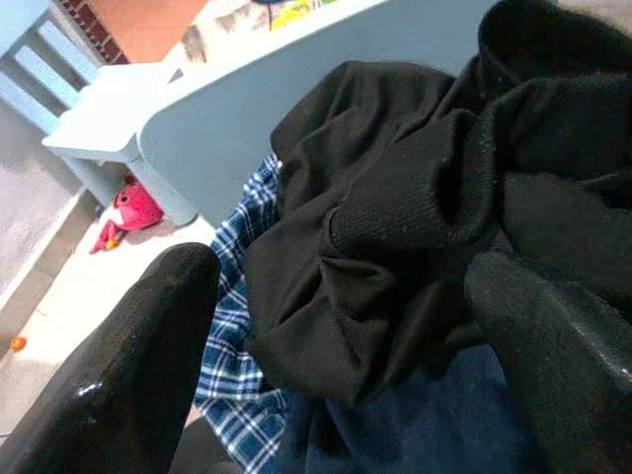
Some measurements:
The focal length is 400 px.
Q: Camera distance of the spot at (538,323)? (Unit: mm) Number only.
A: 75
Q: Any idea how far the spot at (38,146) is from the spot at (116,365)? (Unit: mm) Number only.
A: 1196
Q: In terms of distance from the camera, does the spot at (422,406) exceed the spot at (116,365)?
A: yes
